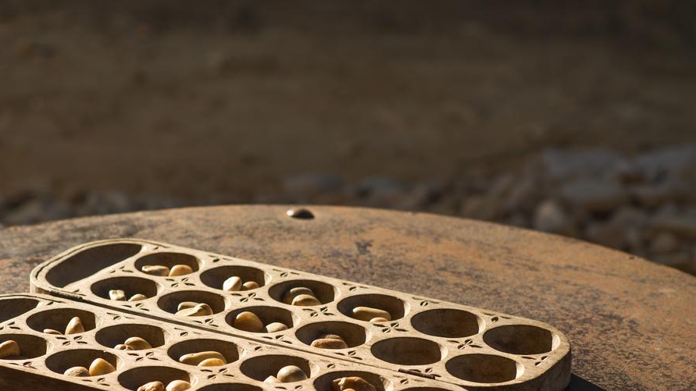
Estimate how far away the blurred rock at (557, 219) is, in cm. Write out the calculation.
Endpoints: (532, 223), (575, 223)
Real size ≈ 5.5 cm
Apparent size = 575 − 532 = 43 px
Focal length ≈ 3360 px
Depth = focal length × real size / apparent size = 3360 × 5.5 / 43 = 429.8 cm
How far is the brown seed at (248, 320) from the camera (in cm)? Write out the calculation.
Endpoints: (232, 320), (264, 326)
Real size ≈ 2.3 cm
Apparent size = √((264 − 232)² + (326 − 320)²) = 33 px
Depth = focal length × real size / apparent size = 3360 × 2.3 / 33 = 234.2 cm
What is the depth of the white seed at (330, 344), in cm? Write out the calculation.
Endpoints: (310, 344), (346, 344)
Real size ≈ 2.6 cm
Apparent size = 346 − 310 = 36 px
Depth = focal length × real size / apparent size = 3360 × 2.6 / 36 = 242.7 cm
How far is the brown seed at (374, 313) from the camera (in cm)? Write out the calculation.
Endpoints: (351, 312), (391, 316)
Real size ≈ 2.9 cm
Apparent size = √((391 − 351)² + (316 − 312)²) = 40 px
Depth = focal length × real size / apparent size = 3360 × 2.9 / 40 = 243.6 cm
